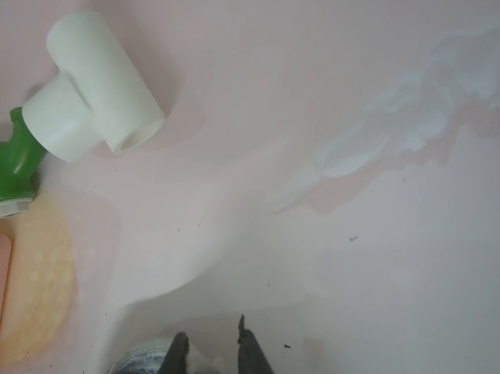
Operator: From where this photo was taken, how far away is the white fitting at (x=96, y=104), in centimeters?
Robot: 13.3
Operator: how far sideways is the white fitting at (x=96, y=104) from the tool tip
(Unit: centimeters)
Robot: left by 5.8
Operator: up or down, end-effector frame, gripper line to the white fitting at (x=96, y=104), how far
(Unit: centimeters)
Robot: up by 6.7
